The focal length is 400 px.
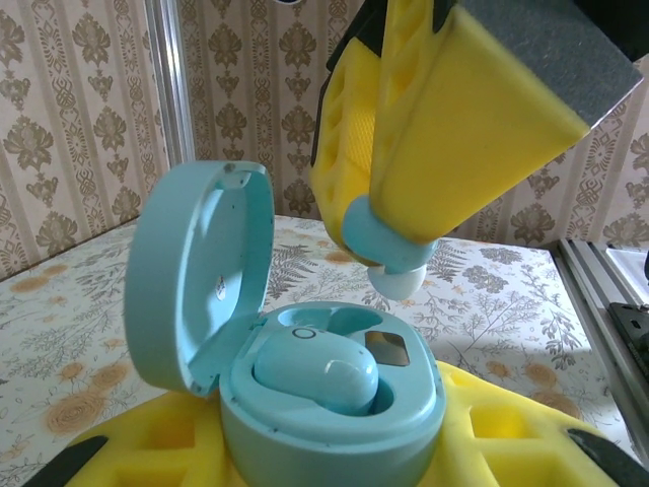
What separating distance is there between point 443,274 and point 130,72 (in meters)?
0.627

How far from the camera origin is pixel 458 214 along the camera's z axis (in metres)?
0.076

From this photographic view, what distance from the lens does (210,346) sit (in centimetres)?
8.6

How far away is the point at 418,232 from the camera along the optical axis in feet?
0.255

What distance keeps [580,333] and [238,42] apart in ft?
2.257

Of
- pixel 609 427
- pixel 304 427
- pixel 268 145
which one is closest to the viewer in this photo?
pixel 304 427

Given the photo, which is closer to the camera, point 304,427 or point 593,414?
point 304,427

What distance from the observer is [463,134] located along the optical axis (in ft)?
0.229

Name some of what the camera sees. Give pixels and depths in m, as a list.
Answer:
- pale blue charging case (335, 411): 0.069 m

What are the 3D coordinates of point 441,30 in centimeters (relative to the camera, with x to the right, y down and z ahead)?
(2.0, -3.7, 6.7)

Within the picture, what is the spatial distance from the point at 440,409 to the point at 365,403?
0.046ft

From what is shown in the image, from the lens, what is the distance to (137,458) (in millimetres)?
64

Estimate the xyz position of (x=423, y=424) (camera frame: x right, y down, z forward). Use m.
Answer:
(0.016, 0.031, 0.067)

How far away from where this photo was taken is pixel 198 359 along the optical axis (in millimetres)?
79

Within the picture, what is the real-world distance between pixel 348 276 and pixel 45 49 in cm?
52.5

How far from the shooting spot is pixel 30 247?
0.560m

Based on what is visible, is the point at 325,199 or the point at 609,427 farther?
the point at 609,427

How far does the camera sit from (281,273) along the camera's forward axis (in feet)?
1.778
